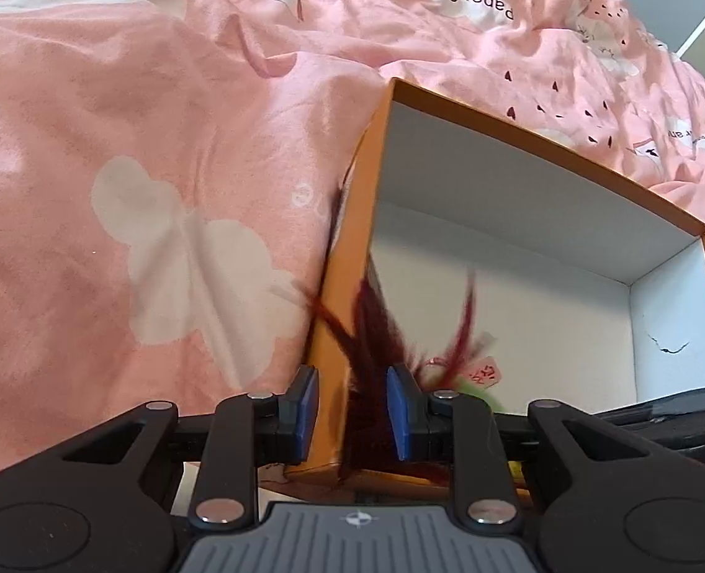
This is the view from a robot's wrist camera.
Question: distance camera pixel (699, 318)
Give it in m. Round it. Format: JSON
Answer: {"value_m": 0.30}

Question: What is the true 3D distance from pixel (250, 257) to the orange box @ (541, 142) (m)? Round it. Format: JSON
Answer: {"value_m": 0.20}

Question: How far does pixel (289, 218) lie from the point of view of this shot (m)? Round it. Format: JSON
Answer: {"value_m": 0.29}

